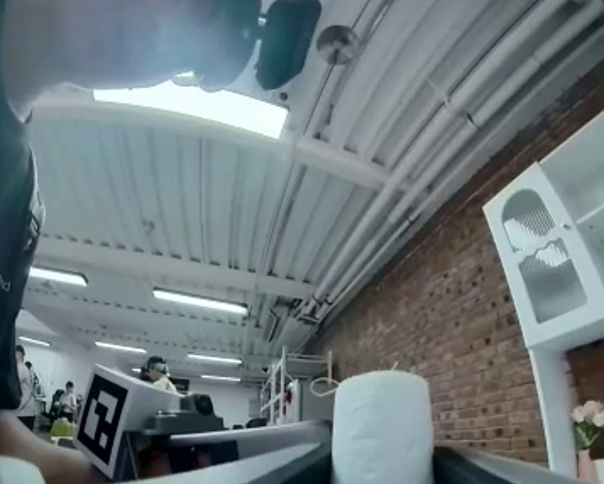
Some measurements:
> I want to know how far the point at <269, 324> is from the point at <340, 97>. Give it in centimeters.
355.9
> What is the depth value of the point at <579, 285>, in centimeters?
47.2
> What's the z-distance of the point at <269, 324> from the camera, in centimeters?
434.6
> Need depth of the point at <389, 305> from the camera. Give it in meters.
2.232
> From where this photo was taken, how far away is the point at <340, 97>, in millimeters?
1863
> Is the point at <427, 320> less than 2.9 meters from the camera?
Yes.
